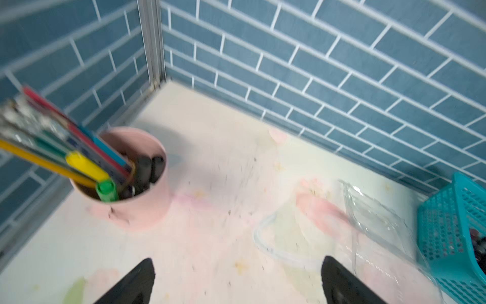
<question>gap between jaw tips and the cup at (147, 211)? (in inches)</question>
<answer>roughly 7.1 in</answer>
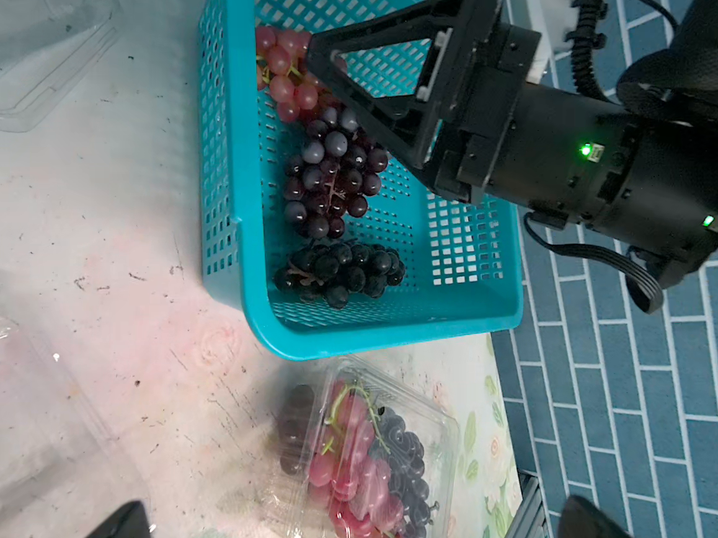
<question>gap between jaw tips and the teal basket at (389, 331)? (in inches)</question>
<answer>roughly 6.8 in</answer>
